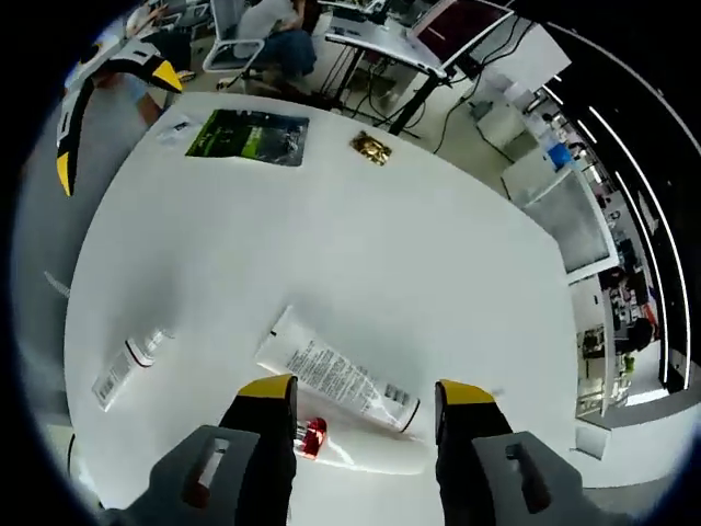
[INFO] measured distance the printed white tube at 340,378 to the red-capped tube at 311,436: 5.8 centimeters.
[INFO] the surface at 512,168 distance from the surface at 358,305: 294.1 centimeters.
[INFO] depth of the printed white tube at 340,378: 18.6 centimeters.
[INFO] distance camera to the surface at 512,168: 217.0 centimeters.
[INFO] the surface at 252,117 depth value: 25.1 centimeters.
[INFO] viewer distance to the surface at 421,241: 30.6 centimeters.
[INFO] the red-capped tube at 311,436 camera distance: 14.6 centimeters.
